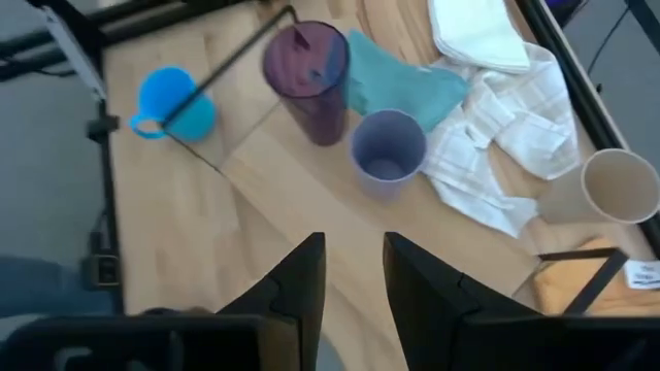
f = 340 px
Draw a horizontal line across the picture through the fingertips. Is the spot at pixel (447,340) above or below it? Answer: Below.
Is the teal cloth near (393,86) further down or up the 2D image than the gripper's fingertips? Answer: Up.
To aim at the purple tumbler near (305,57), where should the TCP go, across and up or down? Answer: Left by 3.6 centimetres / up by 6.1 centimetres.
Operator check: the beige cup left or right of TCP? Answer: Right.
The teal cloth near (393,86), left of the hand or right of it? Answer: Right.
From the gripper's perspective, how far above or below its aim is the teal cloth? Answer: Up by 2.2 centimetres.
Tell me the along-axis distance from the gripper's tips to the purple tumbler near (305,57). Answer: 31.1 centimetres.
